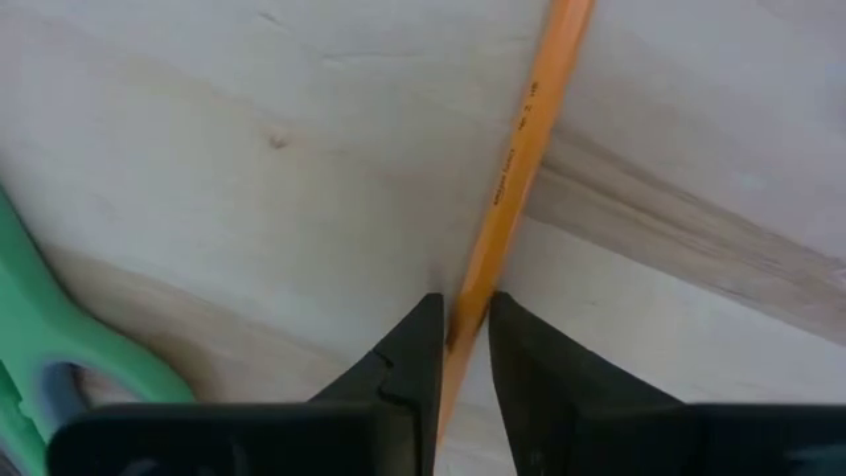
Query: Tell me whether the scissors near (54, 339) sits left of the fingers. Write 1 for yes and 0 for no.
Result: 1
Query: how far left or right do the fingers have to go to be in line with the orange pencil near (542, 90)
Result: Right 13 millimeters
